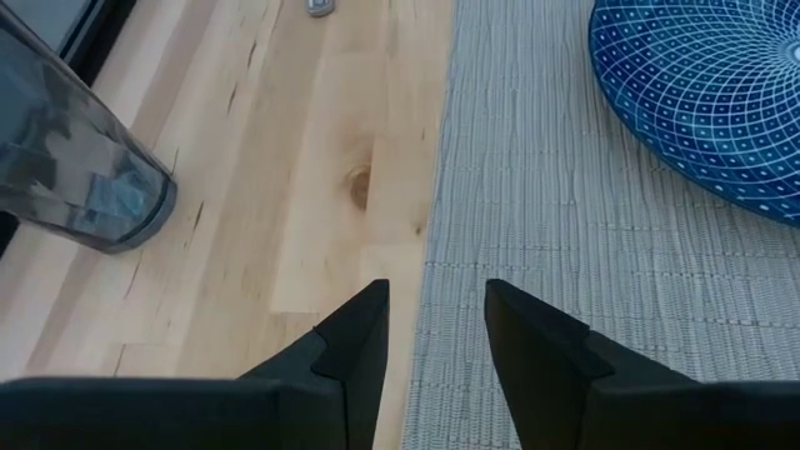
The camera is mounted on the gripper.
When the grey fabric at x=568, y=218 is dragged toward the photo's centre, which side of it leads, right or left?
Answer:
Left
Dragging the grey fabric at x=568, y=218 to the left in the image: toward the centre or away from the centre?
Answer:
Toward the centre
